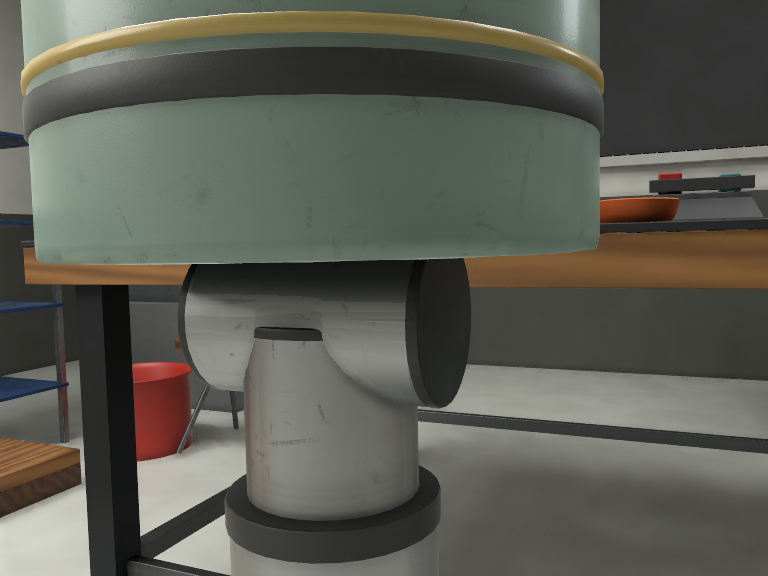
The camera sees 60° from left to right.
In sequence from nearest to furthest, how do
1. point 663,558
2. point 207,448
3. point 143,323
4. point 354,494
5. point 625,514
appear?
point 354,494 < point 663,558 < point 625,514 < point 207,448 < point 143,323

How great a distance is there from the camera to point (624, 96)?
4021 mm

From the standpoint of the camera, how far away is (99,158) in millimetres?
244

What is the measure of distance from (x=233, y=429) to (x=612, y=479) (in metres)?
1.668

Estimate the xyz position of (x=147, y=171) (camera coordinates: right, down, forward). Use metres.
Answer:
(-0.084, -0.041, 0.234)

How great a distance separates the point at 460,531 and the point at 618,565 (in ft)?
1.449

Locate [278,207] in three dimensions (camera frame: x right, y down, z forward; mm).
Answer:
(-36, -27, 226)

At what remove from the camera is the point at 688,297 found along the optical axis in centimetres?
397.6

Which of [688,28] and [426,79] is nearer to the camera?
[426,79]

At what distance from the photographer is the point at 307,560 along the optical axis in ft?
1.055

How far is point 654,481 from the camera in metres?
2.297

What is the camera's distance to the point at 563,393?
3638 millimetres

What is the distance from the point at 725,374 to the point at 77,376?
4.097m

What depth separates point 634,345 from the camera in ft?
13.507

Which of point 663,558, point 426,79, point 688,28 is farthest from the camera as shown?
point 688,28

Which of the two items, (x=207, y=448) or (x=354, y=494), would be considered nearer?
(x=354, y=494)

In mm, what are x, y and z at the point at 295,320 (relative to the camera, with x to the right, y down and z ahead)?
(-44, 16, 331)

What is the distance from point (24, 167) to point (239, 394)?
259.0cm

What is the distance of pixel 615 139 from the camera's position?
13.315ft

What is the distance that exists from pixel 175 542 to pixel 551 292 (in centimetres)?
325.7

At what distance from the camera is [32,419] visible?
3.326m

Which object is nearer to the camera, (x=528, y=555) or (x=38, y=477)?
(x=528, y=555)

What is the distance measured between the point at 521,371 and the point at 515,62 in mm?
4160
